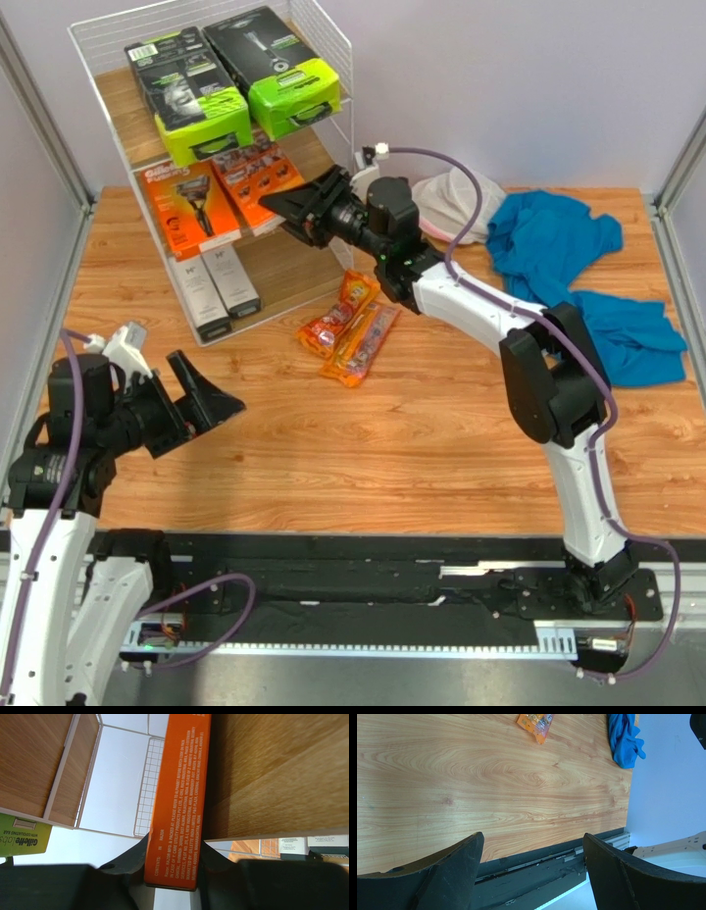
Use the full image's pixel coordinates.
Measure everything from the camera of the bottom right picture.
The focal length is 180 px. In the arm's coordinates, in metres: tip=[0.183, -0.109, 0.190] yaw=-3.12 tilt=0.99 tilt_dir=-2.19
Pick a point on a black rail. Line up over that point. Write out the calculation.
Black rail: pixel (541, 856)
Spot straight below the gripper: (456, 812)
Error right in the picture ≈ 0.208 m
Error up in the picture ≈ -0.134 m
Picture right, in the arm's axes = (cos(yaw), sin(yaw)) = (cos(-3.12), sin(-3.12)) = (-1.000, -0.022)
Picture up, in the arm's axes = (-sin(yaw), cos(yaw)) = (0.022, -1.000)
Move = error right × picture right + error up × picture up = 0.208 × (-1.000, -0.022) + (-0.134) × (0.022, -1.000) = (-0.211, 0.129) m
Target = tip + move = (0.183, -0.109) + (-0.211, 0.129) = (-0.028, 0.020) m
Length of the move = √((-0.211)² + 0.129²) = 0.247 m
Lined up to begin with (within 0.02 m)? 0.247 ≥ 0.02, so no
